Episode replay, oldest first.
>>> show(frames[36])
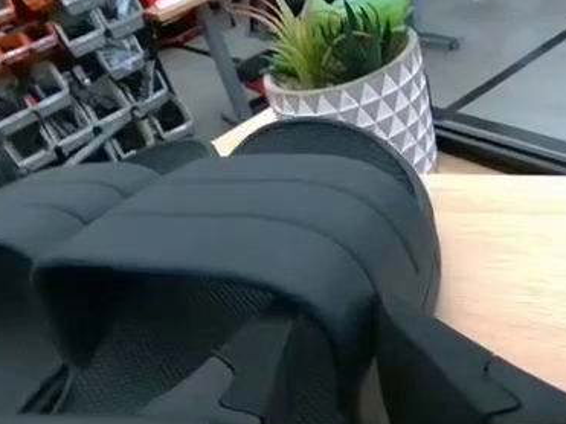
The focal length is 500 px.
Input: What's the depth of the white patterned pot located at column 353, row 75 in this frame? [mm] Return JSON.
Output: {"estimate_mm": 376}
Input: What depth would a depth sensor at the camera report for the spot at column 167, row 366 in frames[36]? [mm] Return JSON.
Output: {"estimate_mm": 131}
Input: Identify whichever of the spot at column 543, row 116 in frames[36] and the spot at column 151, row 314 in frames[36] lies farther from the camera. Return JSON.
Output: {"estimate": "spot at column 543, row 116 in frames[36]"}
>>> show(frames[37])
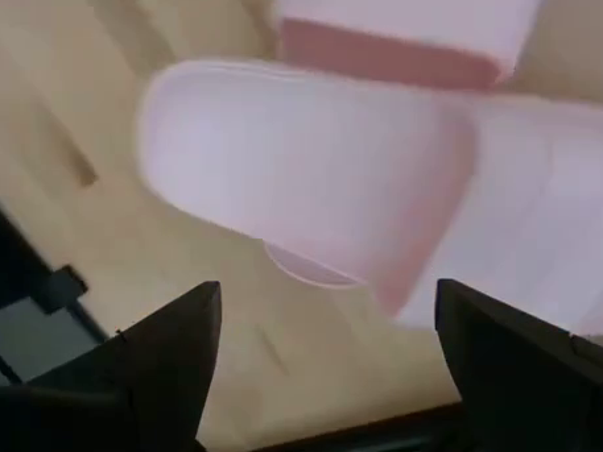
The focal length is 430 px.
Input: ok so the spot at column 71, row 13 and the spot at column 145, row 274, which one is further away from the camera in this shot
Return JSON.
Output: {"estimate": "spot at column 145, row 274"}
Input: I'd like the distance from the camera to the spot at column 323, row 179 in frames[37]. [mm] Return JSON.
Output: {"estimate_mm": 185}
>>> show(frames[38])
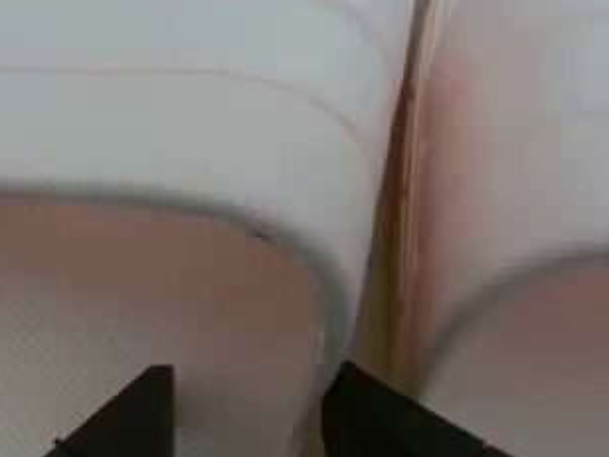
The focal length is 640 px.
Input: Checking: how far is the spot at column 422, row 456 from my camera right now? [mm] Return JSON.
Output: {"estimate_mm": 73}
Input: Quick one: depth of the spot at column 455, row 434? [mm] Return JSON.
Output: {"estimate_mm": 79}
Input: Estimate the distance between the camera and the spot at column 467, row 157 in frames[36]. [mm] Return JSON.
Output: {"estimate_mm": 455}
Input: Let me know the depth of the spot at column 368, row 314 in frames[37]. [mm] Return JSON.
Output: {"estimate_mm": 279}
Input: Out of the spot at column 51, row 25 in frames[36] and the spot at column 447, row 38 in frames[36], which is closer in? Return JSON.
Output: {"estimate": "spot at column 51, row 25 in frames[36]"}
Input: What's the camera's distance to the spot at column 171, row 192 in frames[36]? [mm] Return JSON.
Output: {"estimate_mm": 136}
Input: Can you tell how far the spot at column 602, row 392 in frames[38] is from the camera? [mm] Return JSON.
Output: {"estimate_mm": 128}
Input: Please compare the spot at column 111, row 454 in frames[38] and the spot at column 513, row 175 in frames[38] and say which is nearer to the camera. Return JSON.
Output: {"estimate": "spot at column 111, row 454 in frames[38]"}
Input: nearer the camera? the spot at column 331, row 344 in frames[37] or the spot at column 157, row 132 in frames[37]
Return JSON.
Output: {"estimate": "spot at column 157, row 132 in frames[37]"}
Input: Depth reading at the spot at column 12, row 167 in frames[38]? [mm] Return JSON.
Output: {"estimate_mm": 82}
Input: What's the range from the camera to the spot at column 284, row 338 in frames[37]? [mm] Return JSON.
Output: {"estimate_mm": 303}
